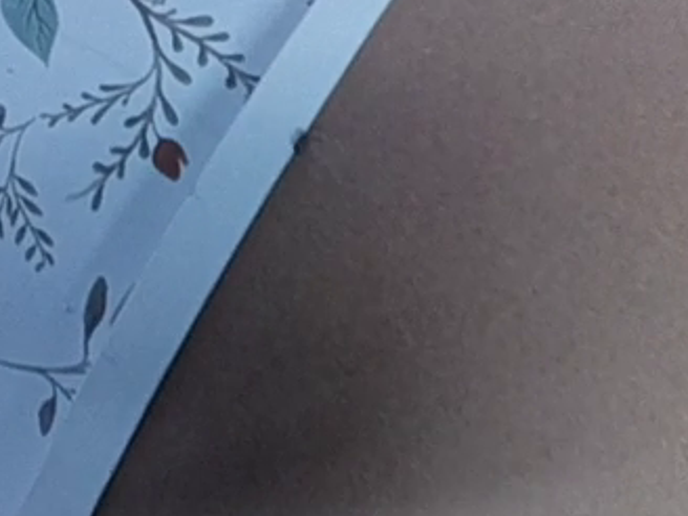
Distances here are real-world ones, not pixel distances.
- distance between pixel (99, 17) and pixel (382, 496): 137 mm
- pixel (544, 342) z-depth: 165 mm
- pixel (99, 17) depth estimate: 171 mm
- pixel (445, 68) camera distance: 175 mm
- pixel (382, 496) distance from lens: 156 mm
